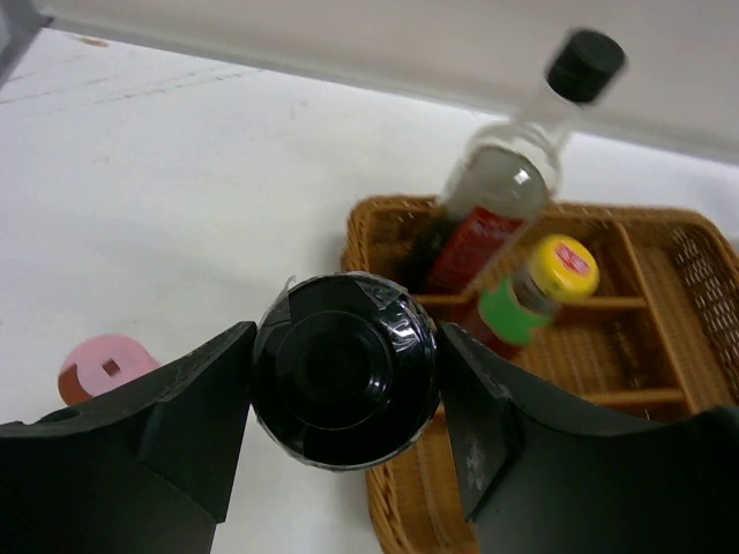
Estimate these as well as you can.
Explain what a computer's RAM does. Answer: Temporarily stores data in active use
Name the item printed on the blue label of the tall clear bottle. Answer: The label is red, not blue
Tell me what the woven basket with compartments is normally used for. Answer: Holding and organizing small items
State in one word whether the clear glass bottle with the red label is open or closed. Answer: Closed
Find the depth of the dark shaker near (344, 369). Answer: I'd estimate 0.123 m.
Between the spot near (107, 364) and the wicker tray near (647, 347), what's closest to the camera? Answer: It looks like the spot near (107, 364) is nearer.
